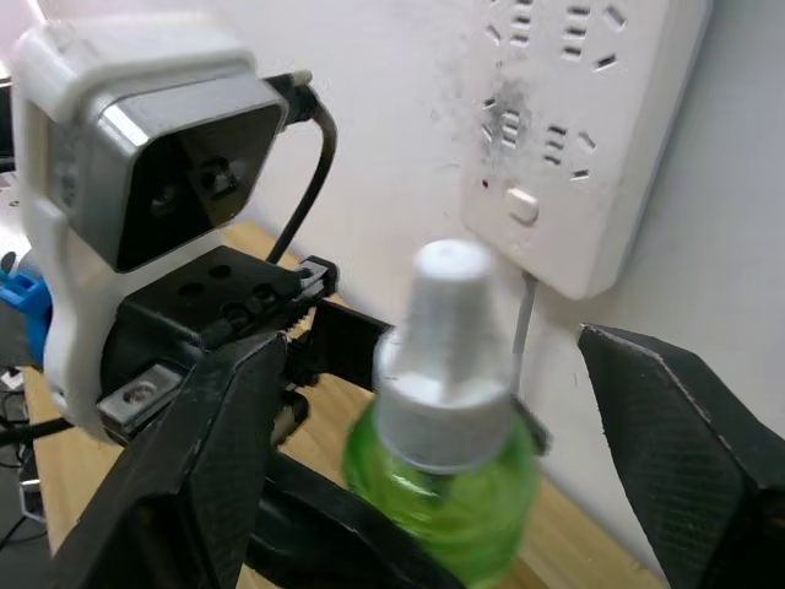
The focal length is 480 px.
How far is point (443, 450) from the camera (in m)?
0.10
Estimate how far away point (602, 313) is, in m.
0.24
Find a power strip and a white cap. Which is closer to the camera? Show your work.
Power strip: pixel (579, 85), depth ≈ 16.5 cm
White cap: pixel (443, 367), depth ≈ 9.9 cm
Compare the depths: 9.9 < 16.5
Answer: white cap
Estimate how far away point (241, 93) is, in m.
0.10
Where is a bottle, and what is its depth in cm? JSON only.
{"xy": [439, 453], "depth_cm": 10.5}
